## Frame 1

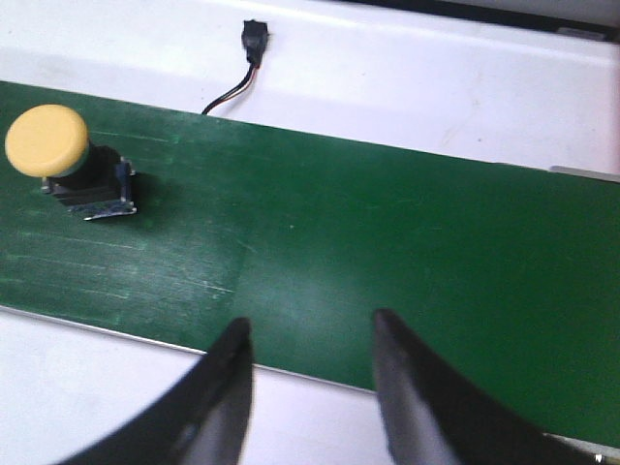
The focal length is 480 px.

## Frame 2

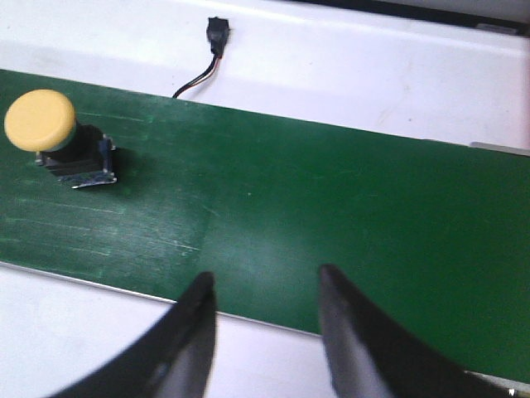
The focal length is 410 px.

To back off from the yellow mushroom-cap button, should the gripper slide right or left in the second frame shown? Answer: right
